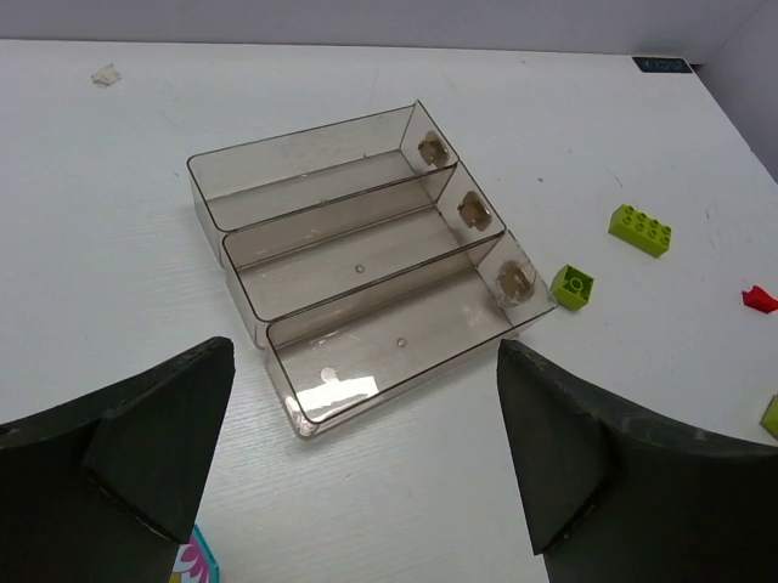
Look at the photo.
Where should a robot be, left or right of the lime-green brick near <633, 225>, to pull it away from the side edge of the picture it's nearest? left
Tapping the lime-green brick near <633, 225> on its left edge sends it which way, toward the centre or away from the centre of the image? away from the centre
